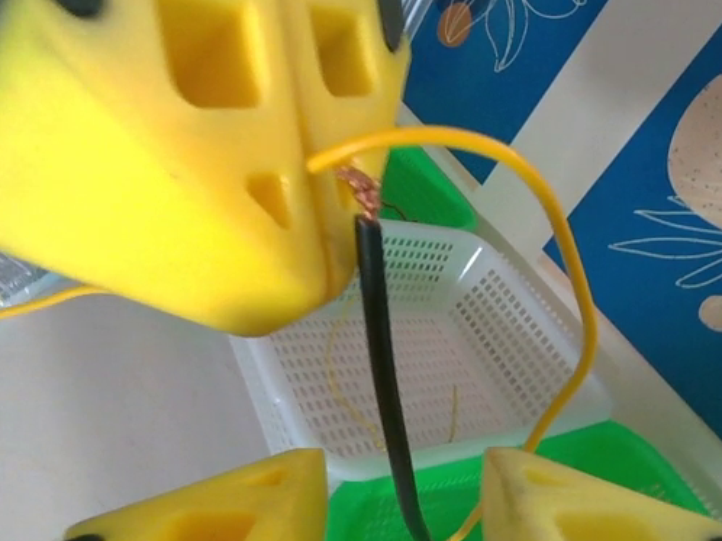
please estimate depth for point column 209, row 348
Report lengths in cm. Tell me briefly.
Looking through the camera, point column 209, row 348 is about 50.5 centimeters away.
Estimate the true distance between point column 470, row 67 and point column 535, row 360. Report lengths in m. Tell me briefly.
The 3D distance between point column 470, row 67 and point column 535, row 360 comes to 0.404 meters.
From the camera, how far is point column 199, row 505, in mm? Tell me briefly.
From the viewpoint of this photo, point column 199, row 505 is 73 millimeters away.
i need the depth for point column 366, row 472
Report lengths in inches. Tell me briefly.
In this image, the depth of point column 366, row 472 is roughly 13.7 inches.
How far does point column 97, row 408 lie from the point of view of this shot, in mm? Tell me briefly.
Point column 97, row 408 sits 419 millimeters from the camera.
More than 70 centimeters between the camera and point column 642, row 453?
No.
